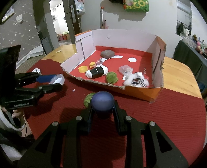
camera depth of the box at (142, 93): 13.2 cm.
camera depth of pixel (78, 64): 28.1 cm.
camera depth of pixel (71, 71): 25.2 cm.
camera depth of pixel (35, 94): 10.7 cm.
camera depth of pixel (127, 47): 26.5 cm.
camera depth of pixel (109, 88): 17.1 cm.
